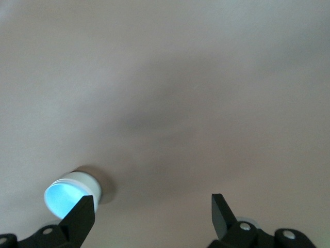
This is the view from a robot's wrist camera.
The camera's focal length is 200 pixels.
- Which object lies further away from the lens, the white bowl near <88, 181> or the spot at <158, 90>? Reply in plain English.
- Looks like the white bowl near <88, 181>.
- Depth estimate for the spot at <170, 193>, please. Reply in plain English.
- Somewhere near 476 mm.
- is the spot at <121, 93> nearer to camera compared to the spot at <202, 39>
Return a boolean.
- false
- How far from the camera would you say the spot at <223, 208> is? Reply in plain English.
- Depth: 124 mm.
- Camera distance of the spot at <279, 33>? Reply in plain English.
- Estimated at 302 mm.
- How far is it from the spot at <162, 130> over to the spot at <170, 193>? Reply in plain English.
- That's roughly 167 mm.
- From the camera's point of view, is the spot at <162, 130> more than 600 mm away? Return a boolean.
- false
